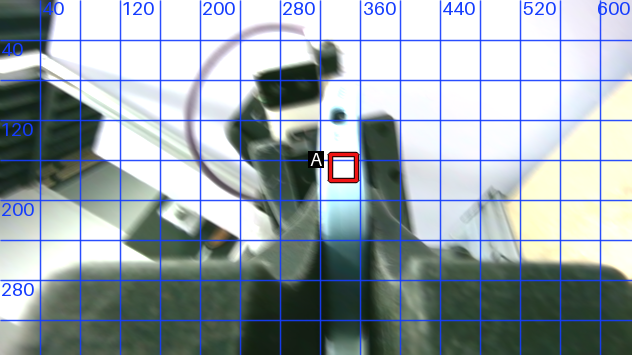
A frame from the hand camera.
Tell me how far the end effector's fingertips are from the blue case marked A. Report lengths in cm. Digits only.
5.1

